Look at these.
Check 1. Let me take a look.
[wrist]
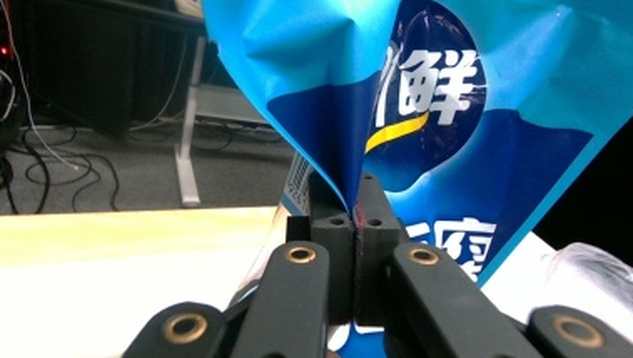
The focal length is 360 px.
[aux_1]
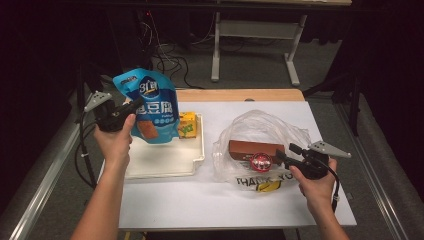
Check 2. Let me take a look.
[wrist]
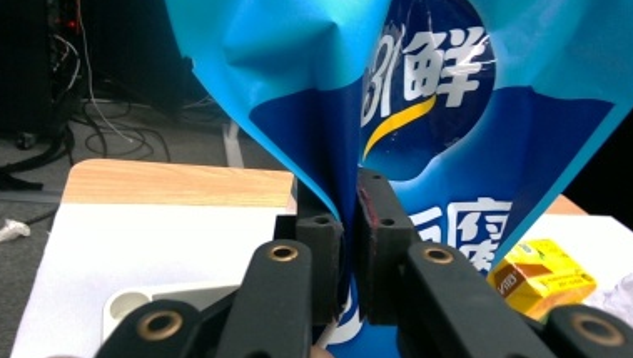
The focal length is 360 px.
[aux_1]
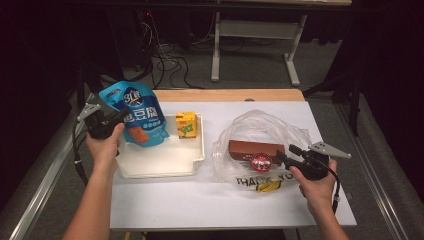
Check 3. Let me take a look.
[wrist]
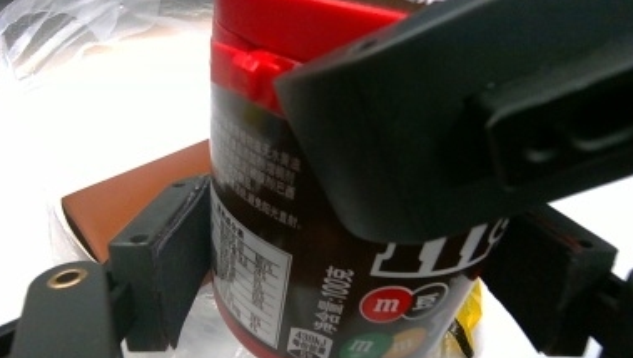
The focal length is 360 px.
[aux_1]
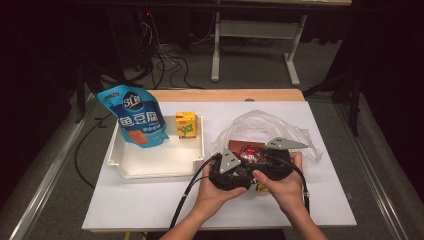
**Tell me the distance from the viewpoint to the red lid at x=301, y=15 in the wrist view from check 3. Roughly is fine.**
0.04 metres

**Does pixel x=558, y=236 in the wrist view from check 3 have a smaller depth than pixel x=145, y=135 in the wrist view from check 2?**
yes

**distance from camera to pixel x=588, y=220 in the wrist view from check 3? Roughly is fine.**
0.26 metres

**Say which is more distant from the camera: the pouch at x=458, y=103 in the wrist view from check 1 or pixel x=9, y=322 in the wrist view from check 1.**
pixel x=9, y=322 in the wrist view from check 1

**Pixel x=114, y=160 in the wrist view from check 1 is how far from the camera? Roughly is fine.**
1.53 metres

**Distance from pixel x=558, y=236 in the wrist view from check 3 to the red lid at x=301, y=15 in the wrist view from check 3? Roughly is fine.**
0.07 metres

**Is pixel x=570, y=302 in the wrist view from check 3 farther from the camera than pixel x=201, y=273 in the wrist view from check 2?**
no

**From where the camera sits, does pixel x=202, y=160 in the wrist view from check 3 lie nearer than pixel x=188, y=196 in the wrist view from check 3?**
no

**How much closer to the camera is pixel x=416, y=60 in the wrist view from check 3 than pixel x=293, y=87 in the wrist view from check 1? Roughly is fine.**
0.05 metres

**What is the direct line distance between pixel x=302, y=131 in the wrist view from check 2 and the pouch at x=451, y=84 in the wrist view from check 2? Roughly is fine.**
0.06 metres

